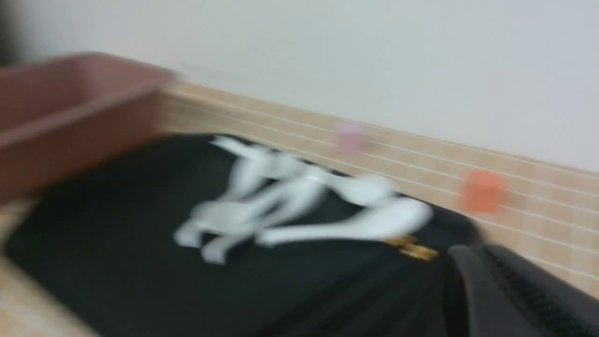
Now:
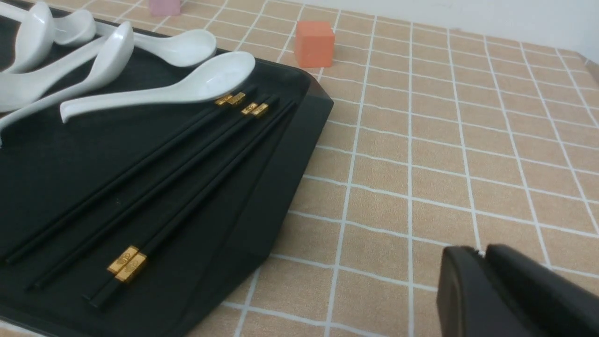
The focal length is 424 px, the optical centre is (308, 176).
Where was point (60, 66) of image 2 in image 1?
[267, 200]
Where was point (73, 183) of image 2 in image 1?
[267, 304]
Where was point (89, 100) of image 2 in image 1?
[287, 232]
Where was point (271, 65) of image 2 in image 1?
[438, 210]
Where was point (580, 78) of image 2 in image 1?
out of view
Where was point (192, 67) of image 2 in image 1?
[367, 206]
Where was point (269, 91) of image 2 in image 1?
[436, 236]
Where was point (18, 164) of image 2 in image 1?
[229, 280]
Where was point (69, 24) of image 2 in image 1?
[276, 162]
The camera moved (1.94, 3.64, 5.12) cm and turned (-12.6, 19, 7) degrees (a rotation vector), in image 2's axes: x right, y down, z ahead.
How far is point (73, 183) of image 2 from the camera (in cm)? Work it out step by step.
In image 1: (267, 304)
Lens distortion: small
Without the rotation = (267, 304) rotated by (12.6, -19, -7) degrees = (131, 226)
Parallax in x = 131 - 73 = 58 px
Pixels from centre = 131 - 308 = -177 px
Depth = (focal length × move right - pixels from centre × move ahead) / parallax = (424 × 1.94 - (-177) × 5.12) / 58 = (822.56 - (-906.24)) / 58 = 1728.8 / 58 = 29.8 cm
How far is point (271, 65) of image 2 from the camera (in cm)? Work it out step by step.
In image 1: (438, 210)
Lens distortion: small
Without the rotation = (438, 210) rotated by (12.6, -19, -7) degrees = (291, 109)
Parallax in y = 109 - 65 = 44 px
Pixels from centre = 109 - 176 = -67 px
Depth = (focal length × move down - pixels from centre × move ahead) / parallax = (424 × 3.64 - (-67) × 5.12) / 44 = (1543.36 - (-343.04)) / 44 = 1886.4 / 44 = 42.9 cm
